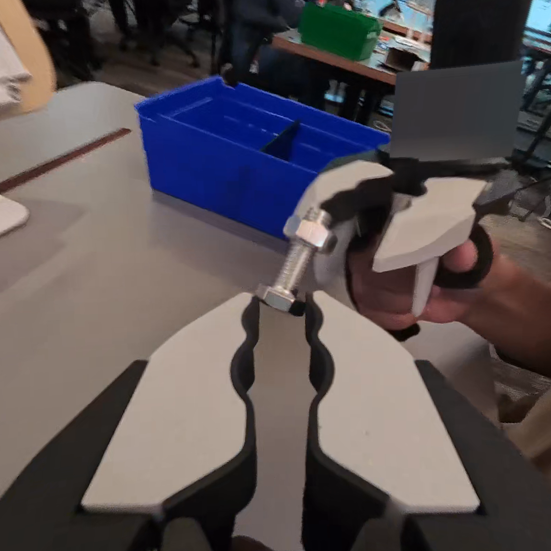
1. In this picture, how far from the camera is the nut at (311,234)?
12.8cm
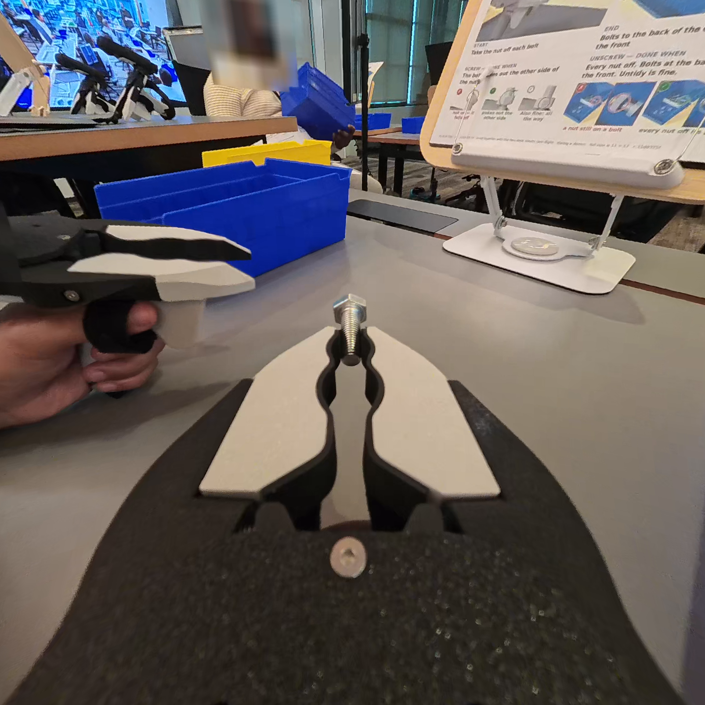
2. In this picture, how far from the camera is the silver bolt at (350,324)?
13.9cm
